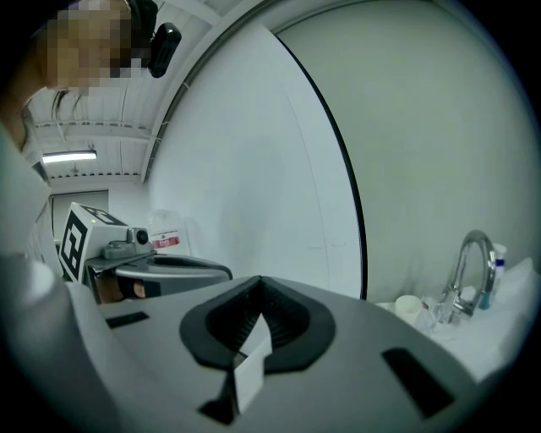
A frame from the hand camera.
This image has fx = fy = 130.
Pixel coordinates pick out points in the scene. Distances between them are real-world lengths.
[INFO] d(the point at x=320, y=123, the point at x=325, y=191): 21.2 cm
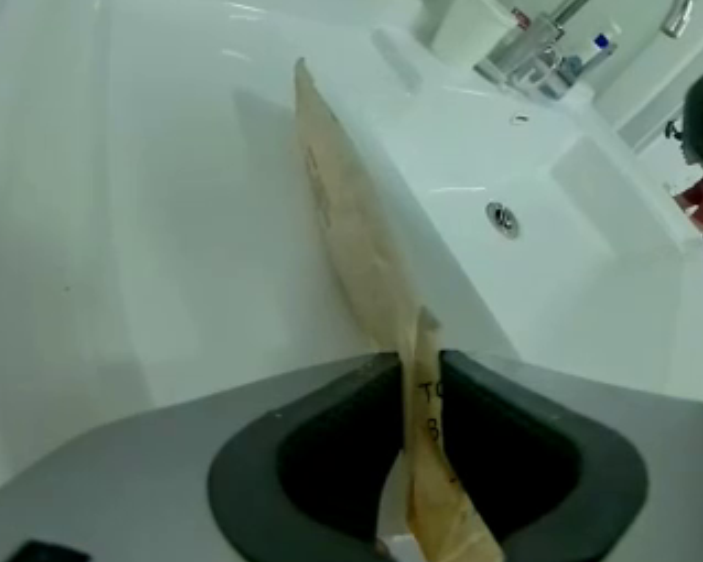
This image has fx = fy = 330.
[INFO] d(the point at x=417, y=76, the point at x=507, y=184): 30.7 cm
